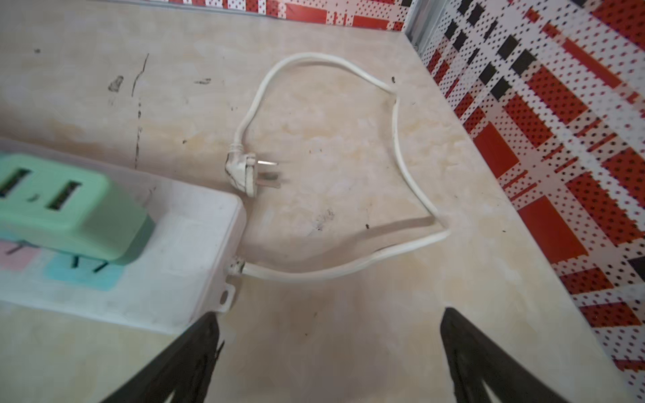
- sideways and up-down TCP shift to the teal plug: left: 9.8 centimeters, then up: 4.6 centimeters
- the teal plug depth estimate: 8.4 centimeters
